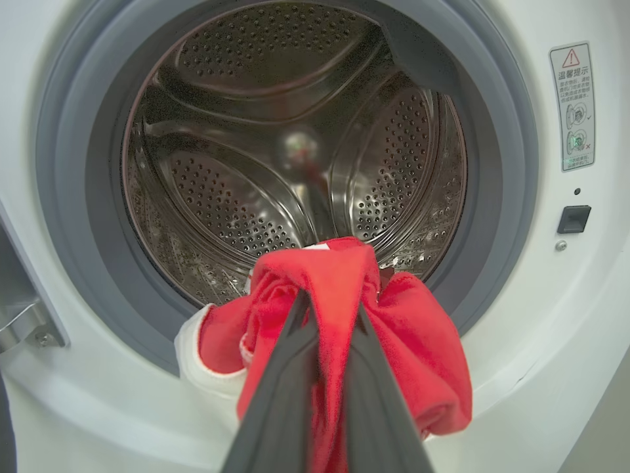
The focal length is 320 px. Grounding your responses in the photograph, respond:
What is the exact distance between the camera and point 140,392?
10.86 inches

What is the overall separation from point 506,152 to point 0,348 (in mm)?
355

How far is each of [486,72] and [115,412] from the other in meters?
0.386

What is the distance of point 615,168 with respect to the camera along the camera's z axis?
8.37 inches

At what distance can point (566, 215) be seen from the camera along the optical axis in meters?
0.229

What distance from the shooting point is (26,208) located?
0.208m

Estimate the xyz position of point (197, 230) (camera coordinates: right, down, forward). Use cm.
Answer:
(-21.8, -1.0, 61.4)

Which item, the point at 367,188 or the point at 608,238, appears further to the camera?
the point at 367,188

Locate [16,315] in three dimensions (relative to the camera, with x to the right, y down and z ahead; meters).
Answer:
(-0.204, 0.054, 0.223)

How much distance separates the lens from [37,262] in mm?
223

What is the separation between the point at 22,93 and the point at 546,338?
16.41 inches

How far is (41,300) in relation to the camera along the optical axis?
23.1cm

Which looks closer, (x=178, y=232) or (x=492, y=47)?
(x=492, y=47)

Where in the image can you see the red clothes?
[417, 348]

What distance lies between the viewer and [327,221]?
1.986 feet

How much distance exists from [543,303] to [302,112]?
1.413ft

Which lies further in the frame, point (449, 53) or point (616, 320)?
point (616, 320)

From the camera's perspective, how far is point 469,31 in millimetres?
176
